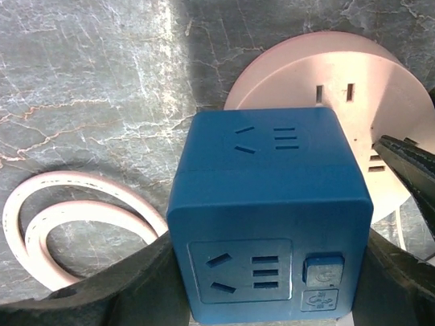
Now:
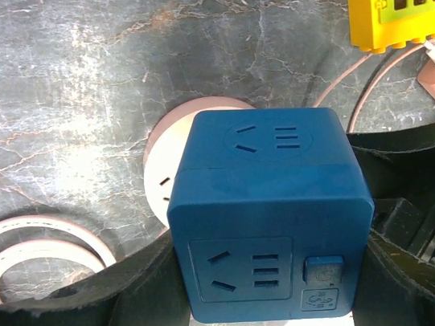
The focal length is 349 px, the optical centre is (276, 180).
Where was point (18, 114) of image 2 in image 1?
[30, 83]
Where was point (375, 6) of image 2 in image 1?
out of view
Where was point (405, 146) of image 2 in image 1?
moved
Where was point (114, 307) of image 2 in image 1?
on the gripper
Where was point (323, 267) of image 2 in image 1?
moved
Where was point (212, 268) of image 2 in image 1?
moved
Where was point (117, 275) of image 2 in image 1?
on the gripper
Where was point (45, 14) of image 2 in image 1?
out of view
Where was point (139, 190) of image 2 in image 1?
hidden
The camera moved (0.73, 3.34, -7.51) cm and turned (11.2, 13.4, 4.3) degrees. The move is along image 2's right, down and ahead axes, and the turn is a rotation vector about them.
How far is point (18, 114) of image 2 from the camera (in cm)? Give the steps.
Match in image 1: (30, 83)
Lens distortion: small
With the camera's turn undone = (30, 83) rotated by (-11.2, -13.4, -4.3) degrees = (-113, 165)
Shift in x = -113 − 18 = -131 px
Pixels from centre = -113 − 276 = -389 px
Depth = (focal length × move right − pixels from centre × move ahead) ÷ shift = (349 × 0.73 − (-389) × (-7.51)) ÷ (-131) = (254.77 − 2921.39) ÷ (-131) = -2666.62 ÷ (-131) = 20.4 cm
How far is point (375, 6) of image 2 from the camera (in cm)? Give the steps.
Match in image 1: out of view, so can't triangulate
Depth by eye ≈ 21.5 cm
